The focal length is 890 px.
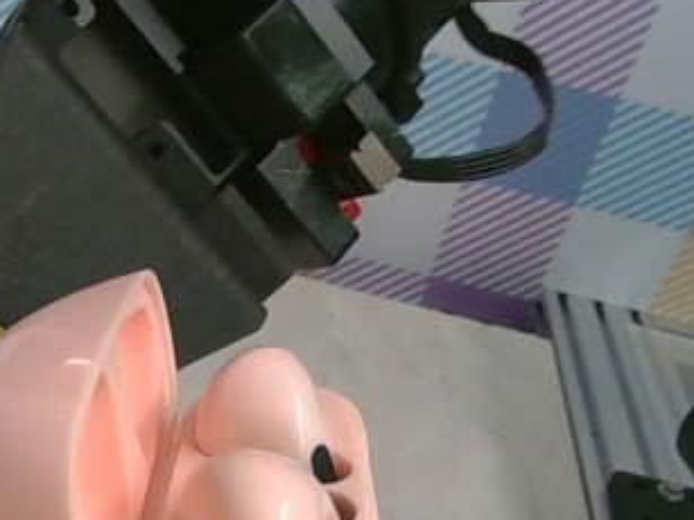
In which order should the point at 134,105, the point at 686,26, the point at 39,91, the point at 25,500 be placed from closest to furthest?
the point at 25,500
the point at 39,91
the point at 134,105
the point at 686,26

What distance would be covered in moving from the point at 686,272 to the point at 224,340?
647 millimetres

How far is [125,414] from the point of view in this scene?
3.14 inches

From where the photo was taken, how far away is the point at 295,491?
69mm

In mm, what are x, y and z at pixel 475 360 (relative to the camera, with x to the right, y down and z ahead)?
(87, 69, 622)

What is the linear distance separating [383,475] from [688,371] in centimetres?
29.6

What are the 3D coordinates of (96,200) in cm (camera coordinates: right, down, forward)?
(-3.8, -0.9, 13.1)

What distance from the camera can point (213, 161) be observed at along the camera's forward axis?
15.1 centimetres

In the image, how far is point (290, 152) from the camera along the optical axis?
15.3 cm

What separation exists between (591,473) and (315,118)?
0.459 metres

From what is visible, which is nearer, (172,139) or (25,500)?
(25,500)

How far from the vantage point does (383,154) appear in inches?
6.04

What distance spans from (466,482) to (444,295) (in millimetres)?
253

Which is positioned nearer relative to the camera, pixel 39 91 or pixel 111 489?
pixel 111 489

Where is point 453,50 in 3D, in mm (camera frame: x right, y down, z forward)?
(75, -150, 650)

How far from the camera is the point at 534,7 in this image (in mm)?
632

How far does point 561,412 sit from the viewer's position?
1.951 ft

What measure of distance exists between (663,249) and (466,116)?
19.1cm

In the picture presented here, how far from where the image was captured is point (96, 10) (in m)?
0.142

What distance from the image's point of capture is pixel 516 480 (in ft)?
1.718

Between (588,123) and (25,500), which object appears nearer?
(25,500)

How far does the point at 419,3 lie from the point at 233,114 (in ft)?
0.193

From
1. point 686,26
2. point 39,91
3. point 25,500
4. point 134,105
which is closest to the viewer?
point 25,500
